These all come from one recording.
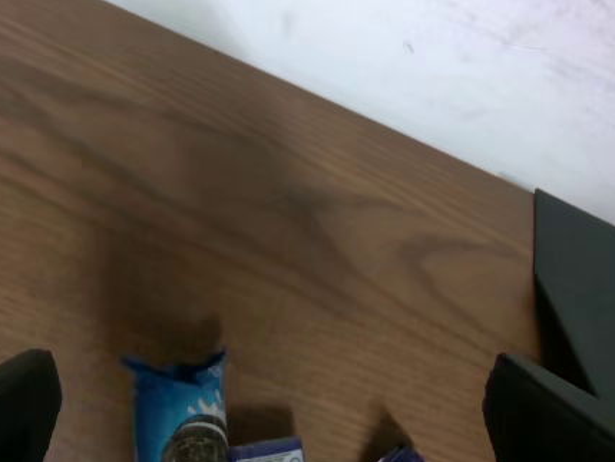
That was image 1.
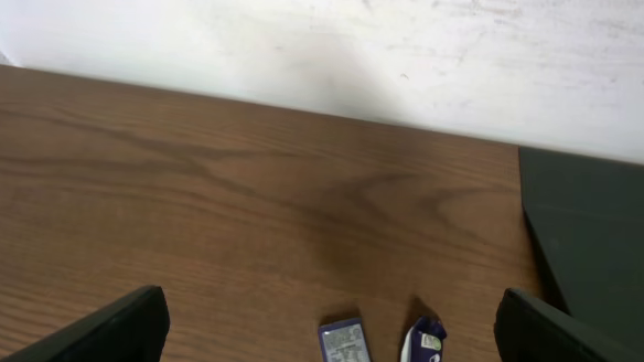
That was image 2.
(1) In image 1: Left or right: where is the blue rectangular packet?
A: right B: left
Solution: B: left
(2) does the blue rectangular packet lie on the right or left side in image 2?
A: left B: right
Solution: B: right
